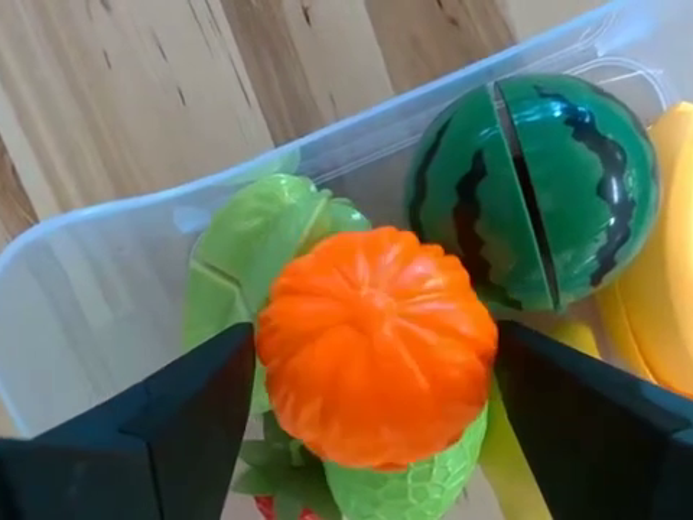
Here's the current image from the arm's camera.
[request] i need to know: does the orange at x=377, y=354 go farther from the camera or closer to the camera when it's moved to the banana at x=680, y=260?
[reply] farther
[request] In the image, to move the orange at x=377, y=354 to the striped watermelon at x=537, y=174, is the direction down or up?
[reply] up
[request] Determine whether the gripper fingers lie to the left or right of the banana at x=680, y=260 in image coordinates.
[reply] left
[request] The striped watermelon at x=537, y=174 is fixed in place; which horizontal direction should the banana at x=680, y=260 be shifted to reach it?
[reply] left
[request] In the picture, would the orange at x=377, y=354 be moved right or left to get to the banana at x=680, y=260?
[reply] right
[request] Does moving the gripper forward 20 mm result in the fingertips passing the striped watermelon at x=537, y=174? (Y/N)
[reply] Y
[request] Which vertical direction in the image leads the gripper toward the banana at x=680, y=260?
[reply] up
